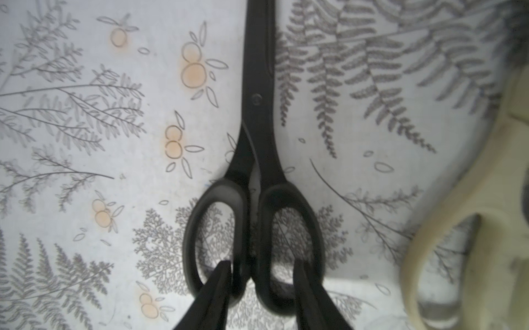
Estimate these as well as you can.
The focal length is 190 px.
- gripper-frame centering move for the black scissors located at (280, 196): 0.8 cm to the right, then 3.5 cm up
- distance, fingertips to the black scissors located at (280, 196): 3.8 cm
